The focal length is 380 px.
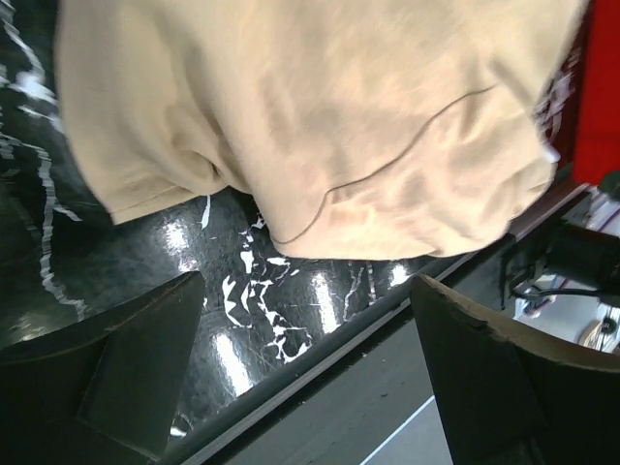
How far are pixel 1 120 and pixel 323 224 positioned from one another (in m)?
0.139

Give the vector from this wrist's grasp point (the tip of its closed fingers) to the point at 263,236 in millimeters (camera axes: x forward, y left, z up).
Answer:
(65, 25, 19)

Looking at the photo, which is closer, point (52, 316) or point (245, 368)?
point (52, 316)

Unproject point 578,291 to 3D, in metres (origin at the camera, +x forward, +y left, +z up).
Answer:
(0.428, -0.306, -0.063)

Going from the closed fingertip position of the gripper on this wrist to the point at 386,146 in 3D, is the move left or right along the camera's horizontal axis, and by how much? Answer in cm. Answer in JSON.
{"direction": "right", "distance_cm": 4.0}

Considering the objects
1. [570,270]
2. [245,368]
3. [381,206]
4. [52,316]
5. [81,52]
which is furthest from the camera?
[570,270]

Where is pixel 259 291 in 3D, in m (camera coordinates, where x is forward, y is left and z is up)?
(0.223, 0.031, -0.033)

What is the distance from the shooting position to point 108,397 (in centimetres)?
8.1

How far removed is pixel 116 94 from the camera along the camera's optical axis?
5.81 inches

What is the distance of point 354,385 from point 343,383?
1.4cm

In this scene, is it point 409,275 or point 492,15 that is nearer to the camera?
point 492,15

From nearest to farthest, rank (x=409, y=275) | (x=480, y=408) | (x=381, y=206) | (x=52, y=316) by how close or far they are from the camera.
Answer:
(x=480, y=408) → (x=52, y=316) → (x=381, y=206) → (x=409, y=275)

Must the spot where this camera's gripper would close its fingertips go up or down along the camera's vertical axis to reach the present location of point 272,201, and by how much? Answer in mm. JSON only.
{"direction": "up", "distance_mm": 36}

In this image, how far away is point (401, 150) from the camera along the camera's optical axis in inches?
7.64

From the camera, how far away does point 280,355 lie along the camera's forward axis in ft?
0.817

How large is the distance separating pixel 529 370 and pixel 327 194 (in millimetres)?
136

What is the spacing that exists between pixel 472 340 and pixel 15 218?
0.543 feet

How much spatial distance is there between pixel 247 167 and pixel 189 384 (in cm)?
13.0

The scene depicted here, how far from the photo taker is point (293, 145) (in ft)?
0.577

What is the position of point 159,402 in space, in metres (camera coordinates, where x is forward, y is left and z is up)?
(0.108, 0.044, -0.048)

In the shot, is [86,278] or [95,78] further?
[86,278]

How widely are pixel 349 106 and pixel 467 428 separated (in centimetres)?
13.7

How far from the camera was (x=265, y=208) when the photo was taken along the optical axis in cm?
18.4

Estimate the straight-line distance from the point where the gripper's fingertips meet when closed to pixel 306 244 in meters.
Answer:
0.056

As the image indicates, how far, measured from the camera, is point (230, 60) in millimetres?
148

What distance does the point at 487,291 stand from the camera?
39.7 centimetres

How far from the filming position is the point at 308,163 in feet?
0.601
